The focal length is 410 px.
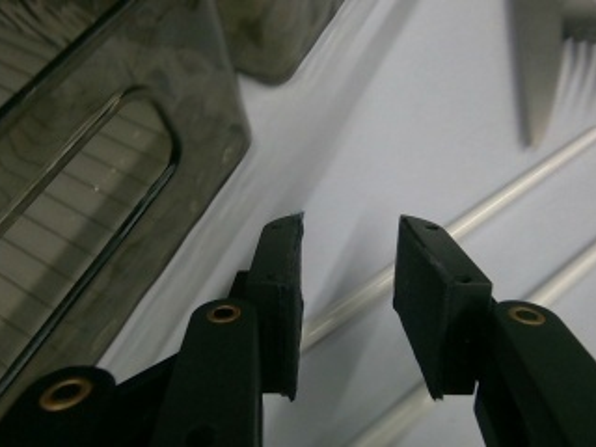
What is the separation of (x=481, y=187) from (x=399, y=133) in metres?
0.038

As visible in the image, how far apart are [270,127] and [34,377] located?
11.4cm

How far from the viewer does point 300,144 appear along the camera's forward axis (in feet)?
0.529

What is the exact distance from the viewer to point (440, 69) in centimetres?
17.0

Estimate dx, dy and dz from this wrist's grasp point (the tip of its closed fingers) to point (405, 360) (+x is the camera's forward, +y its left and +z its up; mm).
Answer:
(13, -19, -36)

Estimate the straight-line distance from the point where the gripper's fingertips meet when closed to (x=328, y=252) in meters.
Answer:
0.029

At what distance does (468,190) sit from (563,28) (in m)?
0.092

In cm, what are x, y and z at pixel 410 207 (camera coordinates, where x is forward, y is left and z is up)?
(14.6, -4.1, 0.6)

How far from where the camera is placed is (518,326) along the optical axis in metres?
0.064

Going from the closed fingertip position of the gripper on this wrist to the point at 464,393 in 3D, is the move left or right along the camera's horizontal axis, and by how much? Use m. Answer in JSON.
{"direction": "right", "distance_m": 0.017}

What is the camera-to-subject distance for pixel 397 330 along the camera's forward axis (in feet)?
0.425

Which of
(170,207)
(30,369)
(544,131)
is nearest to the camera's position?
(30,369)

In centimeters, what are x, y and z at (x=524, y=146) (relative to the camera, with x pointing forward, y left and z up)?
(15.2, -8.8, 3.0)

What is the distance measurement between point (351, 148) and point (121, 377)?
0.114 m

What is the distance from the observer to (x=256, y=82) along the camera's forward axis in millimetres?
175

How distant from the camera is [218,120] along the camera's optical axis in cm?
13.3

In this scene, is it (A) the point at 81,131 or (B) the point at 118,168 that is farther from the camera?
(B) the point at 118,168

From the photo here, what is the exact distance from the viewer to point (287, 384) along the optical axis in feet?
0.257

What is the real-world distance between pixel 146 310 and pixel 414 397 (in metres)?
0.092

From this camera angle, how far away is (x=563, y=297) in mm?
129

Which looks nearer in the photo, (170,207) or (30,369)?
(30,369)

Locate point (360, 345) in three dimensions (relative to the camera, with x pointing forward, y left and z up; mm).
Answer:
(129, -20, -39)

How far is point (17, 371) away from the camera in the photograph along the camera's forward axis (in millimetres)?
103

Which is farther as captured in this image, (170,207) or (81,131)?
(170,207)

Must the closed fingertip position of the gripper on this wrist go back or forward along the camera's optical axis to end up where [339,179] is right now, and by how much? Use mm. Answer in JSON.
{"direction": "forward", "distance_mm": 40}

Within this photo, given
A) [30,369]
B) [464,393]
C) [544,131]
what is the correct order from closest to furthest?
[464,393]
[30,369]
[544,131]
